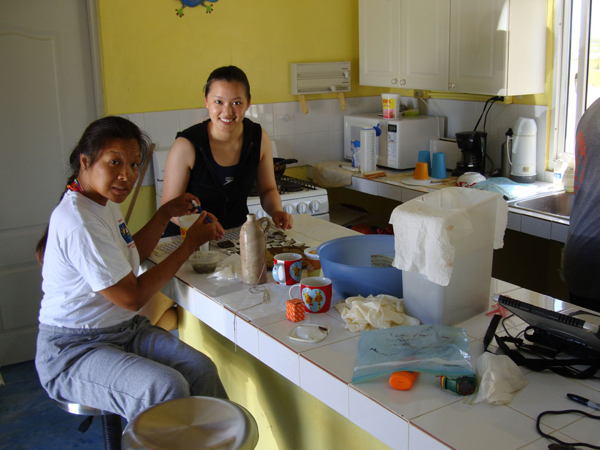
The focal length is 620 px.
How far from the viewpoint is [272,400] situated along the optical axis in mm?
2140

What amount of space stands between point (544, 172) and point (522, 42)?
0.78 m

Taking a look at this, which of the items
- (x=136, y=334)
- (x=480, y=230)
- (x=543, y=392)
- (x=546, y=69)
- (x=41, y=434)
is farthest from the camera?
(x=546, y=69)

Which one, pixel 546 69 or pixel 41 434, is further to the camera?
pixel 546 69

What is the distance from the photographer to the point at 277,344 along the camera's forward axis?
1648 millimetres

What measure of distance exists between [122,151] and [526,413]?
1.33m

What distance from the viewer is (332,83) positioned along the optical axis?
4.43 metres

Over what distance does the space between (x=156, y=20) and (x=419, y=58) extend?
1642mm

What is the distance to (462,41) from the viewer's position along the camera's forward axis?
3.62 meters

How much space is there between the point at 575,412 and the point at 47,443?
2.47 m

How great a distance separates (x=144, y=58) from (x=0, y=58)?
784 millimetres

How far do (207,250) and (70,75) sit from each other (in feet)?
5.99

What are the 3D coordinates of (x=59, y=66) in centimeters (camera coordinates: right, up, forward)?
(-137, 90, 356)

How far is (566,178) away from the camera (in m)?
3.42

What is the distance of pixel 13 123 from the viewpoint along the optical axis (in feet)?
11.4

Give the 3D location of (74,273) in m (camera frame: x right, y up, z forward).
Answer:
(-0.68, -0.15, 1.88)

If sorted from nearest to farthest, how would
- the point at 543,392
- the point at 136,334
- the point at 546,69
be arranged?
1. the point at 543,392
2. the point at 136,334
3. the point at 546,69

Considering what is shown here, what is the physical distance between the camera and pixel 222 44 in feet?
13.1

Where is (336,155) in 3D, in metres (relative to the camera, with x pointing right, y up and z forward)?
(0.27, 0.52, 4.66)

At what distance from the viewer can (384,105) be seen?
4277 mm

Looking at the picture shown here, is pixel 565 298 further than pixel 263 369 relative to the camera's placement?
Yes

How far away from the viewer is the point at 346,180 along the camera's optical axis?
163 inches

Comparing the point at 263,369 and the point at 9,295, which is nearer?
the point at 263,369
